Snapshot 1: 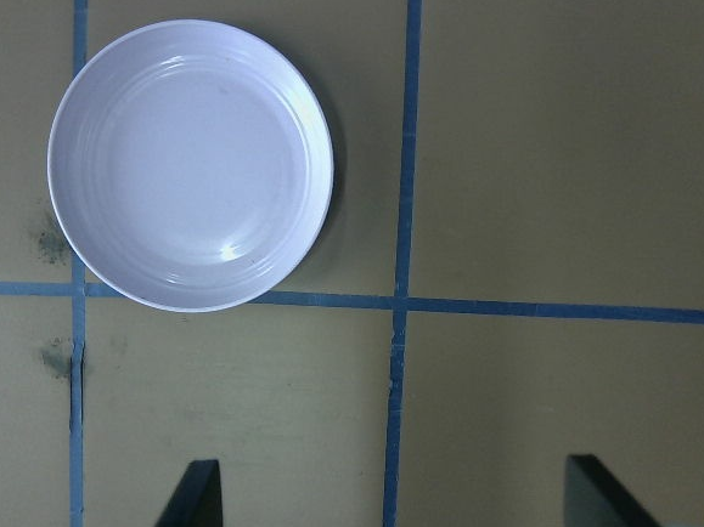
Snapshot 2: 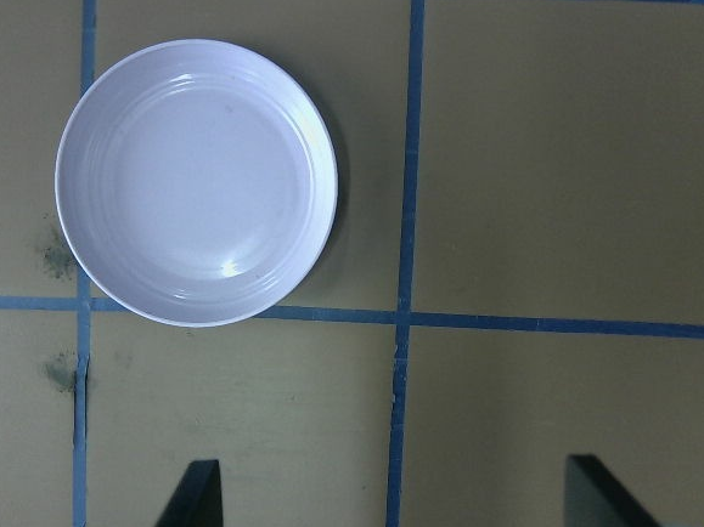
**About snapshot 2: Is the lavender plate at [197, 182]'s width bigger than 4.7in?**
Yep

